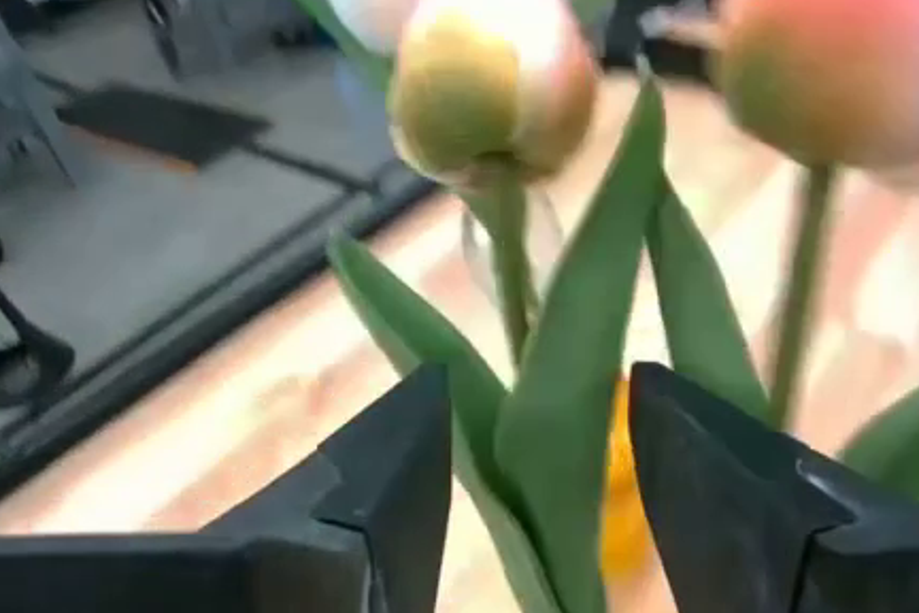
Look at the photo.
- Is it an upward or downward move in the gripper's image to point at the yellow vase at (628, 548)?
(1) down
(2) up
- 1
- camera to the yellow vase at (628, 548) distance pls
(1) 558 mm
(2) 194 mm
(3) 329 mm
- 3
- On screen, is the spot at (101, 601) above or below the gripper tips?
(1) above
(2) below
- 2
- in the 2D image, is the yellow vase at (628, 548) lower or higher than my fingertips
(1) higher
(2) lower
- 2
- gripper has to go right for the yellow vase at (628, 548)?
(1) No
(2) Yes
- 2
